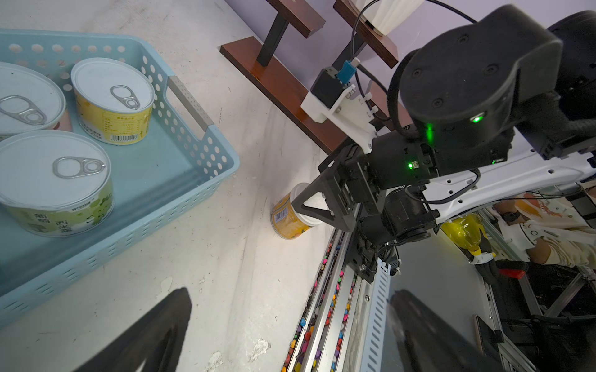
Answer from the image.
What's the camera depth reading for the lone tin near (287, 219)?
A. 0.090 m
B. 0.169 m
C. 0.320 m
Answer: C
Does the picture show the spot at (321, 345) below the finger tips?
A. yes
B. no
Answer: A
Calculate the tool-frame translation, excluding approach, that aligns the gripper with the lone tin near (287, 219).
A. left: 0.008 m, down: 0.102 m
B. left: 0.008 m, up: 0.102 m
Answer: A
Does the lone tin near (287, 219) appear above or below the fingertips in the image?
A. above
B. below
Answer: A
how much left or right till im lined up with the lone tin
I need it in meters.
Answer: left: 0.008 m
